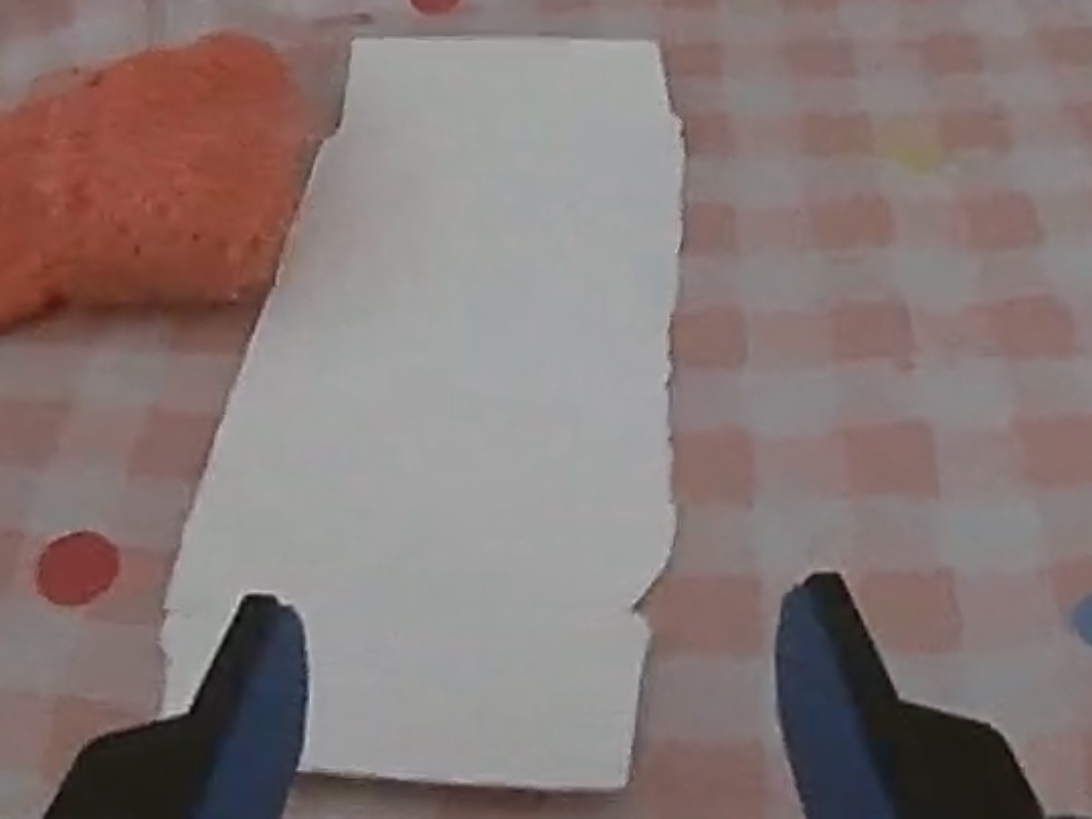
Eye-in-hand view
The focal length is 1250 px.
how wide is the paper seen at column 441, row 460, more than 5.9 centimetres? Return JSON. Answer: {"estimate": true}
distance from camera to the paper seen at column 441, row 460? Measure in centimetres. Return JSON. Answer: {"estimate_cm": 20.6}
